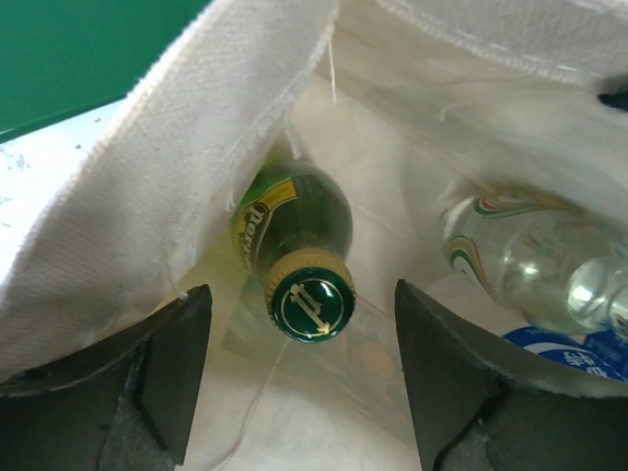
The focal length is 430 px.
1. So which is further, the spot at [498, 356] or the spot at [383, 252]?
spot at [383, 252]
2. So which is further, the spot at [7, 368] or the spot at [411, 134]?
spot at [411, 134]
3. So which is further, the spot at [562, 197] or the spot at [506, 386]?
spot at [562, 197]
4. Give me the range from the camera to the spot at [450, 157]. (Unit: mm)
299
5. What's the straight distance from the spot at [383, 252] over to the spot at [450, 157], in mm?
83
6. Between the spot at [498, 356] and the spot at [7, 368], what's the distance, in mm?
97
